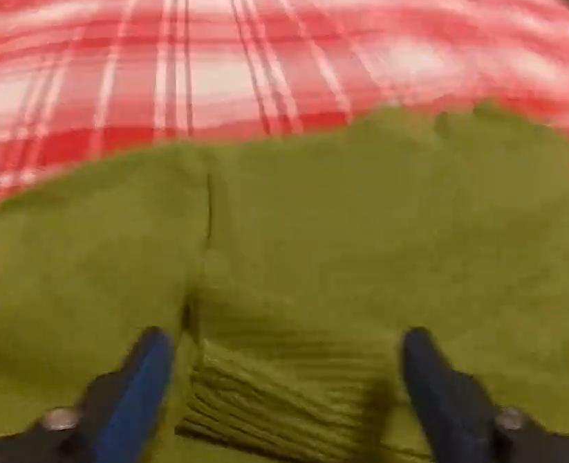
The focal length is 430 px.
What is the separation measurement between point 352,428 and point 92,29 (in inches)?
14.05

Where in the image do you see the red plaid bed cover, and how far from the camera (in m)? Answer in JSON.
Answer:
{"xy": [193, 30], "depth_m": 0.327}

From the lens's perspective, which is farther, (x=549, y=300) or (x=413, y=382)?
(x=549, y=300)

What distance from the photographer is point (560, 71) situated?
0.38 metres

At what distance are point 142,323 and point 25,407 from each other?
55mm

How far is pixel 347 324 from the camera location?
0.529 ft

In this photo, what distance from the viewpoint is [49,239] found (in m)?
0.16

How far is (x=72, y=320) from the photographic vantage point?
0.14 metres

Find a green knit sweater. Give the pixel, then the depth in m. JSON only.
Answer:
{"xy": [435, 238], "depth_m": 0.193}

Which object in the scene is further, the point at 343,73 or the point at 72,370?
the point at 343,73

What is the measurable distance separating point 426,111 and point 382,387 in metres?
0.21

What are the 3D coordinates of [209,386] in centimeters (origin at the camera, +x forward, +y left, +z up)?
(13.1, 2.5, -5.1)

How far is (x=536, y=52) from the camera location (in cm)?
40.5

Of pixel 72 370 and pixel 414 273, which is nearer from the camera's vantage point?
pixel 72 370

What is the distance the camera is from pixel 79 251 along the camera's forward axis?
0.16m

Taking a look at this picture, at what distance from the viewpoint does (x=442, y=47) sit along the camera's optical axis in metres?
0.35

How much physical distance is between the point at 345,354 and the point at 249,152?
0.13m

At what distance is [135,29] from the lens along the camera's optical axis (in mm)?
314

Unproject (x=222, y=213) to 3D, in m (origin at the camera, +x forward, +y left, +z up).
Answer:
(0.194, 0.029, 0.008)
